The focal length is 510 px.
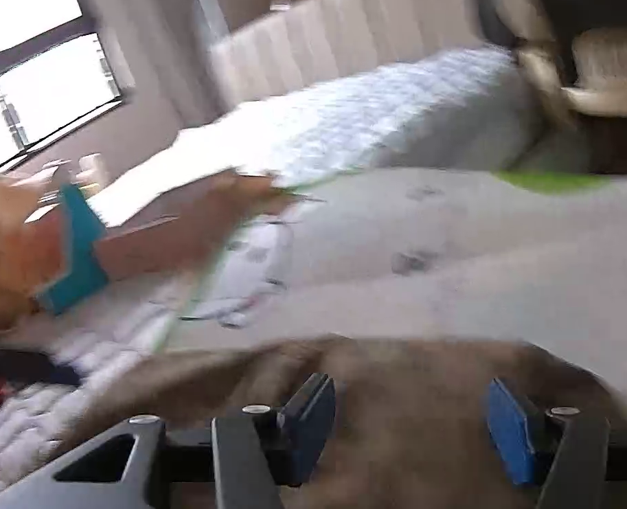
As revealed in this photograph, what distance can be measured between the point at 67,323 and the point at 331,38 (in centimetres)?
141.5

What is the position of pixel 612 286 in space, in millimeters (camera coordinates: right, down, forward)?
(189, 20, 289)

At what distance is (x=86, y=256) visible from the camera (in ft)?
2.580

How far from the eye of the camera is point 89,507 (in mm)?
59

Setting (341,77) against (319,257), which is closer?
(319,257)

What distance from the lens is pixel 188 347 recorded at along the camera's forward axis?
46.6cm

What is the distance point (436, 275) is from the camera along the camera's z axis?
1.290ft

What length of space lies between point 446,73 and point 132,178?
1085mm

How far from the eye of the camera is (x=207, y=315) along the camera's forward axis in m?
0.502

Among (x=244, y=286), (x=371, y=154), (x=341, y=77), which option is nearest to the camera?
(x=244, y=286)

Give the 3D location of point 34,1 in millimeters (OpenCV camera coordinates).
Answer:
(-1683, -1439, 2413)

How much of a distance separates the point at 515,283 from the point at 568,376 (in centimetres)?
13.7

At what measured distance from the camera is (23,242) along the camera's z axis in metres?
0.812

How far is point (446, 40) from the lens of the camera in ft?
4.690

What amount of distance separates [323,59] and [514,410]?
6.135 feet

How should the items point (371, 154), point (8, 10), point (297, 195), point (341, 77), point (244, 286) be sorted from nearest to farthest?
point (244, 286) → point (297, 195) → point (371, 154) → point (341, 77) → point (8, 10)

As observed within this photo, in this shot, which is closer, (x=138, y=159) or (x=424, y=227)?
(x=424, y=227)

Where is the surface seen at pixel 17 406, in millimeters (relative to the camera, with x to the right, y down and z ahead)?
(-364, 173, 528)

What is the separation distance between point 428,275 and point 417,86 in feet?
2.848

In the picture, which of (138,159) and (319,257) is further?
(138,159)

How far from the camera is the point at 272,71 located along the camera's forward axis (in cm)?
203.5

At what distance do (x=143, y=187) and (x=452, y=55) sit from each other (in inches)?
37.96

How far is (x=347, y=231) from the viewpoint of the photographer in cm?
50.0
